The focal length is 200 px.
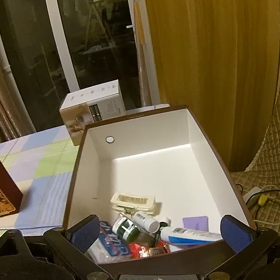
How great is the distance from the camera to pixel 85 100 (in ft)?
1.953

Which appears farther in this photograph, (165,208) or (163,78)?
(163,78)

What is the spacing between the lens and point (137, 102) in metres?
2.089

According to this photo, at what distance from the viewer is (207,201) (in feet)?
1.259

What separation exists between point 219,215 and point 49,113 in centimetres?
204.5

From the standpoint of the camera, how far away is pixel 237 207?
9.97 inches

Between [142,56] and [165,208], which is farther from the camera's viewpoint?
[142,56]

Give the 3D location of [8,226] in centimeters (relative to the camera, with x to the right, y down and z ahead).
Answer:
(-34.5, 20.7, 42.6)

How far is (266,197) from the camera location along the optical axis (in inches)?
26.87

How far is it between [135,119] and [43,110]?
71.78 inches

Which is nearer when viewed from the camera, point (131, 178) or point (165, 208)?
point (165, 208)

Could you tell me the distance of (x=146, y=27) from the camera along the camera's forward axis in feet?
2.453

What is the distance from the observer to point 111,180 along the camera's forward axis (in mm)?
491

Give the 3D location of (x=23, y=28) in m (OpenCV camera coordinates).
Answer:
(-1.086, -1.069, 1.509)

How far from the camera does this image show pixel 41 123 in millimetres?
2025

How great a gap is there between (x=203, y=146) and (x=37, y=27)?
6.107ft

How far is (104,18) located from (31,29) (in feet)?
2.188
